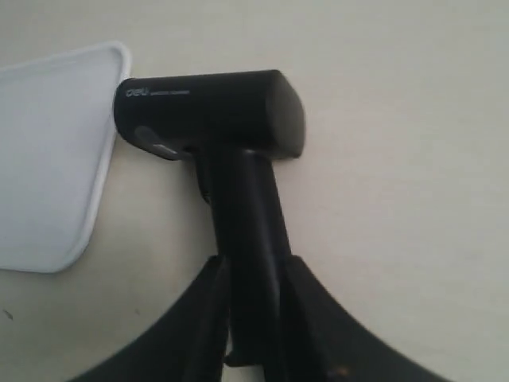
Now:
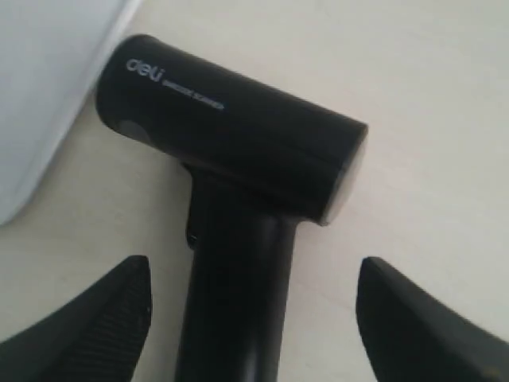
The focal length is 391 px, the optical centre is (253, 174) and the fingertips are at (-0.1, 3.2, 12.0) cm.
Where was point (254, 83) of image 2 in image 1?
[203, 75]
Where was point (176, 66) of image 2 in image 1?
[155, 83]
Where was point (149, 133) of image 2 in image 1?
[155, 130]
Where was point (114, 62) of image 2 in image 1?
[118, 96]
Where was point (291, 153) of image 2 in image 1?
[237, 100]
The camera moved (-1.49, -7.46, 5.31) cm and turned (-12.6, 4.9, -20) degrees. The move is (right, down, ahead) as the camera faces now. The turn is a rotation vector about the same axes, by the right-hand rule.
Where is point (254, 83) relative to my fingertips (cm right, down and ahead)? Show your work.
In image 1: (203, 75)
Lens distortion: small
Without the rotation = (203, 75) rotated by (12.6, -4.9, 20) degrees = (220, -43)
Disparity in y = -43 − 83 = -126 px
Pixels from centre = -43 − 174 = -217 px
Depth = (focal length × move down − pixels from centre × move ahead) / disparity = (391 × (-7.46) − (-217) × 5.31) / (-126) = (-2916.86 − (-1152.27)) / (-126) = -1764.59 / (-126) = 14.0 cm
Right of the camera = (x − centre x) × depth / focal length = (254 − 253) × 14.0 / 391 = 0.0 cm
Down from the camera = (y − centre y) × depth / focal length = (83 − 174) × 14.0 / 391 = -3.3 cm
Offset = (right, down, depth) − fingertips = (0.0, -3.3, 14.0) − (-0.1, 3.2, 12.0) = (0.1, -6.5, 2.0) cm
Between the fingers? no
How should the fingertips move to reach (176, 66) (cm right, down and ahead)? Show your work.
In image 1: (155, 83)
Lens distortion: small
Without the rotation = (155, 83) rotated by (12.6, -4.9, 20) degrees = (166, -55)
Disparity in y = -55 − 66 = -121 px
Pixels from centre = -55 − 174 = -229 px
Depth = (focal length × move down − pixels from centre × move ahead) / disparity = (391 × (-7.46) − (-229) × 5.31) / (-121) = (-2916.86 − (-1215.99)) / (-121) = -1700.87 / (-121) = 14.1 cm
Right of the camera = (x − centre x) × depth / focal length = (176 − 253) × 14.1 / 391 = -2.8 cm
Down from the camera = (y − centre y) × depth / focal length = (66 − 174) × 14.1 / 391 = -3.9 cm
Offset = (right, down, depth) − fingertips = (-2.8, -3.9, 14.1) − (-0.1, 3.2, 12.0) = (-2.7, -7.1, 2.1) cm
Between the fingers? no
